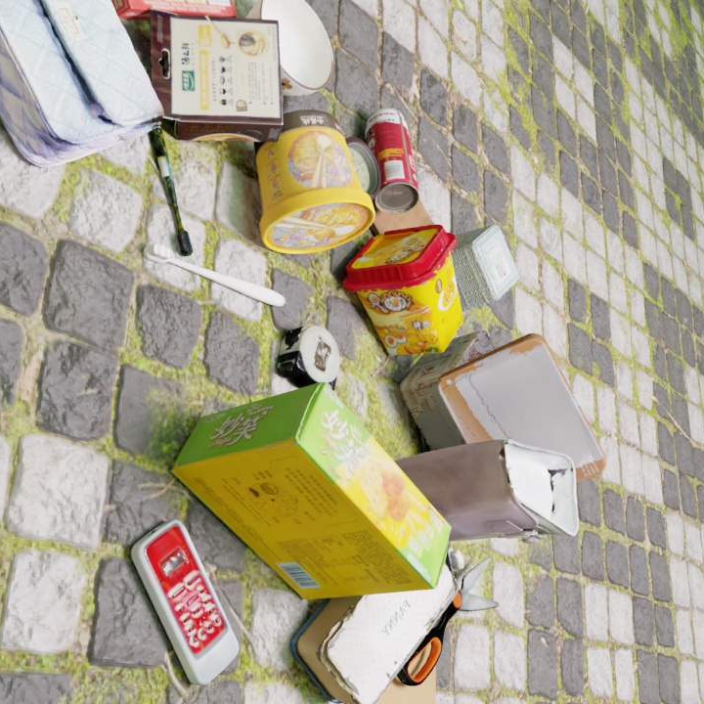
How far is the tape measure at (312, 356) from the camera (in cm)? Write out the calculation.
Opposite edges: (275, 358), (341, 358)
Actual span across the view ≈ 6.8 cm
Span in pixels = 341 − 275 = 66 px
Focal length ≈ 900 px
Depth = focal length × actual span / span in pixels = 900 × 6.8 / 66 = 92.7 cm
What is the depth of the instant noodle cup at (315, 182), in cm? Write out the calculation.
Opposite edges: (315, 110), (315, 253)
Actual span across the view ≈ 14.8 cm
Span in pixels = 253 − 110 = 143 px
Depth = focal length × actual span / span in pixels = 900 × 14.8 / 143 = 93.1 cm
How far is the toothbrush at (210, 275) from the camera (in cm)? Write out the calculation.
Opposite edges: (144, 248), (285, 303)
Actual span across the view ≈ 14.7 cm
Span in pixels = √((285 − 144)² + (303 − 248)²) = 151 px
Depth = focal length × actual span / span in pixels = 900 × 14.7 / 151 = 87.6 cm
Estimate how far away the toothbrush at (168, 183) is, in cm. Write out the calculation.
Opposite edges: (153, 128), (187, 257)
Actual span across the view ≈ 12.5 cm
Span in pixels = √((187 − 153)² + (257 − 128)²) = 133 px
Depth = focal length × actual span / span in pixels = 900 × 12.5 / 133 = 84.6 cm
